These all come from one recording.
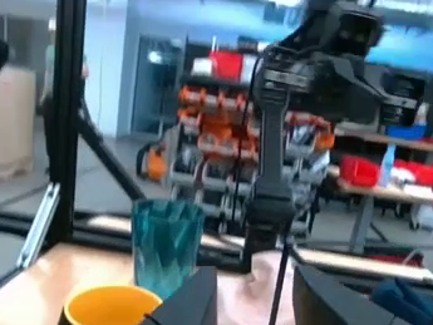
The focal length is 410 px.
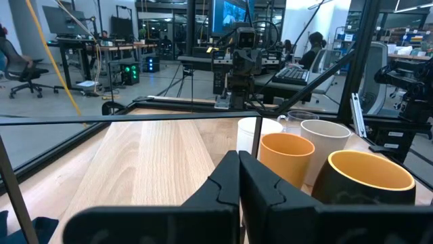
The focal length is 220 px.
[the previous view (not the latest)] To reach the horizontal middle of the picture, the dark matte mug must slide right.
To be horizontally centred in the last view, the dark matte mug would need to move left.
